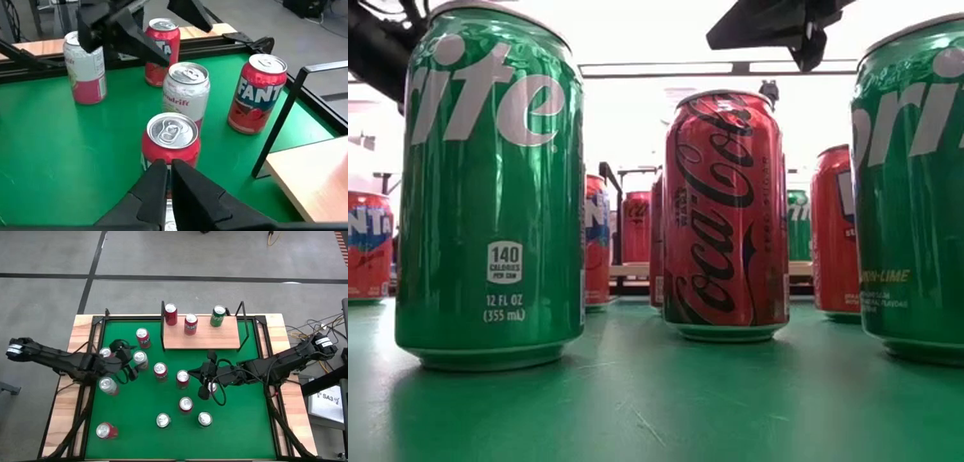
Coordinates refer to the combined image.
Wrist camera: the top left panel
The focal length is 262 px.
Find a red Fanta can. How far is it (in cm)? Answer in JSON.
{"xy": [255, 93], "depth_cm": 38.3}
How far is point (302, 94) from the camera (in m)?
0.51
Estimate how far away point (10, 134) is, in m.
0.43
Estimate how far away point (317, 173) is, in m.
0.33
